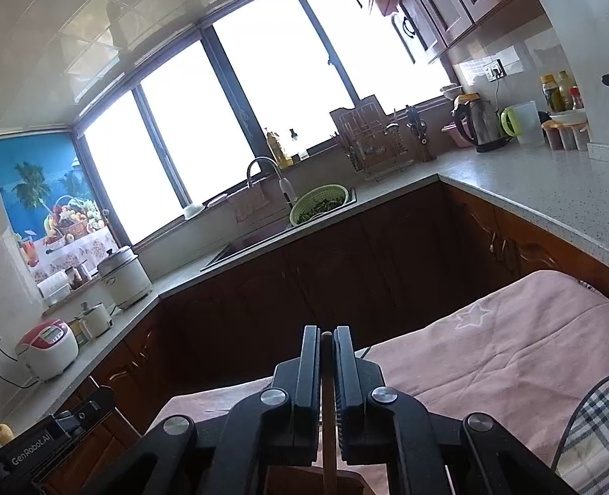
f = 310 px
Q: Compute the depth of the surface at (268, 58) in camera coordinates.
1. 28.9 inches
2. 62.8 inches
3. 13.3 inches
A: 2
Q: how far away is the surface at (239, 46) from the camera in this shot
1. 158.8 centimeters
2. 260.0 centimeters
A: 1
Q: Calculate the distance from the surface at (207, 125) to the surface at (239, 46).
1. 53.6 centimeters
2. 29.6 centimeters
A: 1
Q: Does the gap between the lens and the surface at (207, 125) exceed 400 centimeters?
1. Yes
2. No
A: 2
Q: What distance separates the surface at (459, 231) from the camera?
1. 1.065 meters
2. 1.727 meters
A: 1
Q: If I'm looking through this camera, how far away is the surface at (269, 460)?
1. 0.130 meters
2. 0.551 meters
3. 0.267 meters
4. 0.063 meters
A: 4
